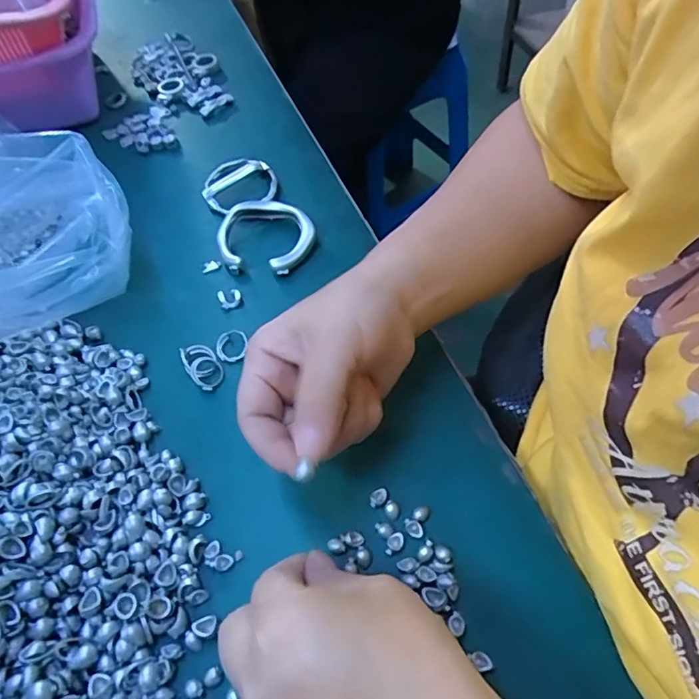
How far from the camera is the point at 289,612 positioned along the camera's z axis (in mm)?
191

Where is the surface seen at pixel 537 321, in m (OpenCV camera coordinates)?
(0.129, -0.019, 0.367)

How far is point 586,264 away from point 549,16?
152.3cm

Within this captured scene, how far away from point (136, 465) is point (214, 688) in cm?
12.4

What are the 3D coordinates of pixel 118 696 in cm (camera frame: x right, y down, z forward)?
(-10.3, 15.5, 23.9)

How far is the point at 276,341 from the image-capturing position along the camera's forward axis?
0.848ft

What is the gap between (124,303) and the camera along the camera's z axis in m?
0.38

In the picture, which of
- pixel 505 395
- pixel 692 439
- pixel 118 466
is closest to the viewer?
pixel 692 439

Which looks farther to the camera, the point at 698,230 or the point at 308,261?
the point at 308,261

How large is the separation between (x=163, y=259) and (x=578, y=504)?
327 millimetres

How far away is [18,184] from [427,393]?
0.32 metres

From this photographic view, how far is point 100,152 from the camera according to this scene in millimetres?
484

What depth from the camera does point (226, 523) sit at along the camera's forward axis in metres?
0.29

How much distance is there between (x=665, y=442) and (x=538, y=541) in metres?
0.12

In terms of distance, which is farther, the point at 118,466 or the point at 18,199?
the point at 18,199

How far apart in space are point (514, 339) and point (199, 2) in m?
0.52

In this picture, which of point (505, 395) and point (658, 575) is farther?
point (505, 395)

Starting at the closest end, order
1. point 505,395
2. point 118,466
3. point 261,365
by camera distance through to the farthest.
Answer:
point 261,365, point 118,466, point 505,395

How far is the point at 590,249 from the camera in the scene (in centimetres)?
20.5

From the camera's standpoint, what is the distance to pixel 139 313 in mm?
376

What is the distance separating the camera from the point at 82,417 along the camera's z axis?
12.47 inches

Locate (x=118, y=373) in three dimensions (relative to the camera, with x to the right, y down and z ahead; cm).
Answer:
(-14.9, 1.5, 34.4)

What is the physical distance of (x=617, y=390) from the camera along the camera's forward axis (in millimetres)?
191
